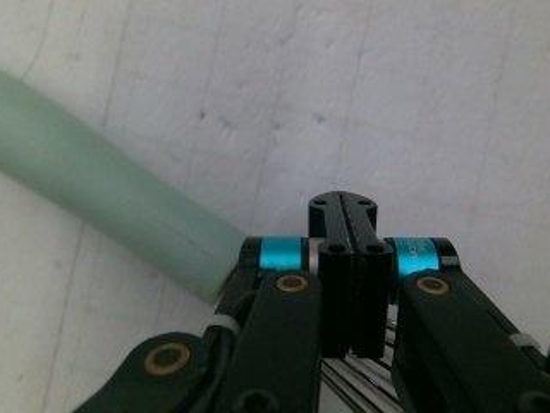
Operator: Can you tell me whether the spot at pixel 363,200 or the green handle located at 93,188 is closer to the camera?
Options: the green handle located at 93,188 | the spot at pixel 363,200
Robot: the spot at pixel 363,200
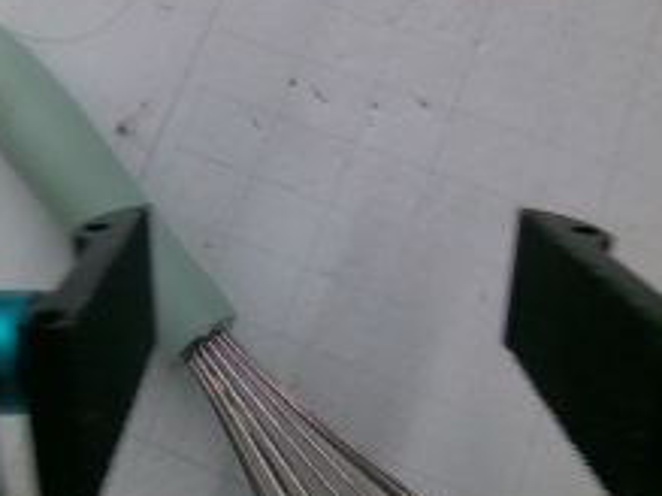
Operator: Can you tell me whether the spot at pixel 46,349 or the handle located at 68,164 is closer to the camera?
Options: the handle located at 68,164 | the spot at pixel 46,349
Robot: the spot at pixel 46,349
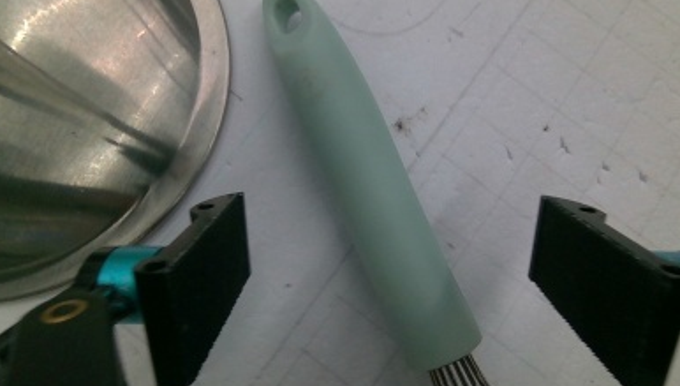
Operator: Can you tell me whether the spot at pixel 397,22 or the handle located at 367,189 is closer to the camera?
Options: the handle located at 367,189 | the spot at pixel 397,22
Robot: the handle located at 367,189
